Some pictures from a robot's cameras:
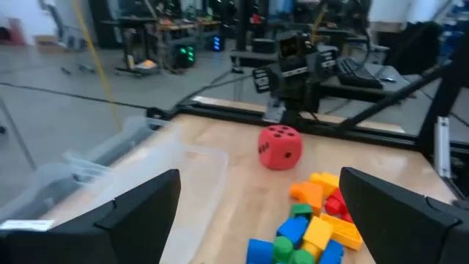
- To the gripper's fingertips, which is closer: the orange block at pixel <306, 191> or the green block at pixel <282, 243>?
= green block
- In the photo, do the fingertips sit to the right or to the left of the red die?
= left
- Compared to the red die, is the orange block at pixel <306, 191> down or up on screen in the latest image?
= down
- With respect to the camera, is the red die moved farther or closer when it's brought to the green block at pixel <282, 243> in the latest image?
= closer
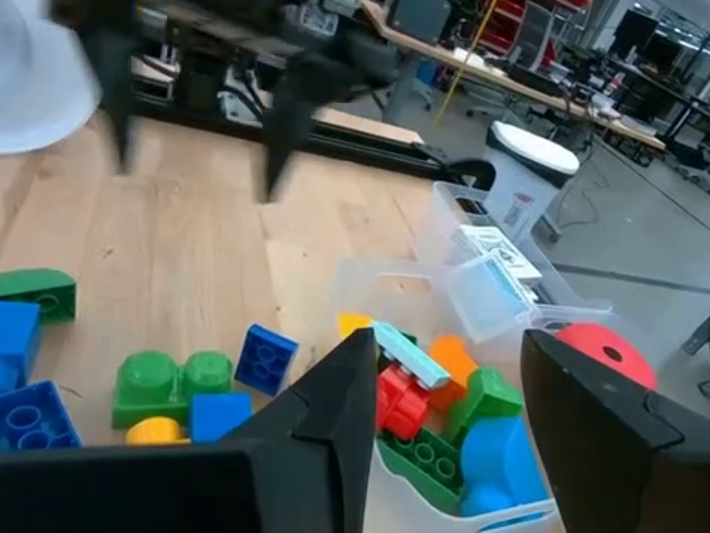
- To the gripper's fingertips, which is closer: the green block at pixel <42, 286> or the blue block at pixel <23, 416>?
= blue block
